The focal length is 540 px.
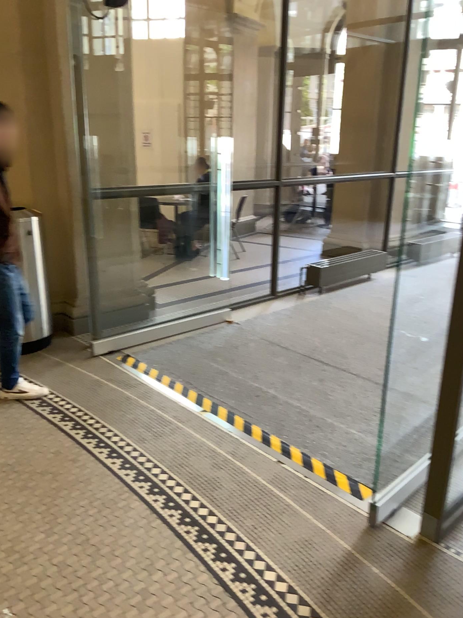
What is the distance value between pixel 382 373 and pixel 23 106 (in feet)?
10.8

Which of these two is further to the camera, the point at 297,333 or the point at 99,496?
the point at 297,333

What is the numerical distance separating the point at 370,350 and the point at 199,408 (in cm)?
157

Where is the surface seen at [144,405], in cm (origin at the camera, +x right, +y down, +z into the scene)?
(-52, 58, 321)

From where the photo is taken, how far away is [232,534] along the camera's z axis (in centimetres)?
217

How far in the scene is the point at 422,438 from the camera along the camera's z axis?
9.36 feet

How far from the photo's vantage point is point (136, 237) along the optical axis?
486 centimetres

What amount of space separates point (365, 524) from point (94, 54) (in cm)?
361

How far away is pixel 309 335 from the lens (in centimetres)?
439

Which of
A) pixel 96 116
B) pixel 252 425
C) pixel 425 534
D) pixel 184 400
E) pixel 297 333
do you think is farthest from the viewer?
pixel 297 333

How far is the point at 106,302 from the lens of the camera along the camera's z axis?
460cm

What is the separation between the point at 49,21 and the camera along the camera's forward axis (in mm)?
3778

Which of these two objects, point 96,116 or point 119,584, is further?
point 96,116

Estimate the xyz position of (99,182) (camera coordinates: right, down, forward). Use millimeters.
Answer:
(-1034, -990, 4191)

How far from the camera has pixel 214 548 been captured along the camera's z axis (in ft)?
6.86

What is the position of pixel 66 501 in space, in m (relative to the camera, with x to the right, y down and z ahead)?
(-0.72, 0.84, 2.35)

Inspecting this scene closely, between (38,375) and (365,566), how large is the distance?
7.95ft

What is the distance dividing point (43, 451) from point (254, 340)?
1.99 metres

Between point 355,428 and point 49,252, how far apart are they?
278 centimetres

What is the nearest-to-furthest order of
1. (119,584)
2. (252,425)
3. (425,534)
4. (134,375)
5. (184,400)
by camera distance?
(119,584) → (425,534) → (252,425) → (184,400) → (134,375)

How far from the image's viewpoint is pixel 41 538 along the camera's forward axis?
83.9 inches

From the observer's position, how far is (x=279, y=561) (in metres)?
2.03

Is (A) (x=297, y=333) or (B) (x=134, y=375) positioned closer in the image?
(B) (x=134, y=375)
